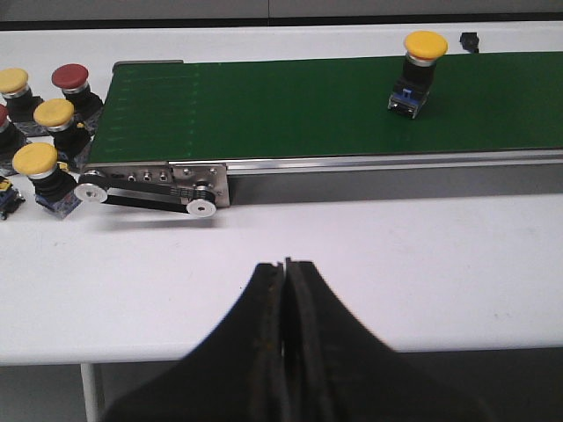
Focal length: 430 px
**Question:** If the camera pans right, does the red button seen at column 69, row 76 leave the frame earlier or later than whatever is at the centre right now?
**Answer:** earlier

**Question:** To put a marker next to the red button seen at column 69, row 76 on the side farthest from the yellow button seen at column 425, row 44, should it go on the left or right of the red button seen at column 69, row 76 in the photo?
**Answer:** left

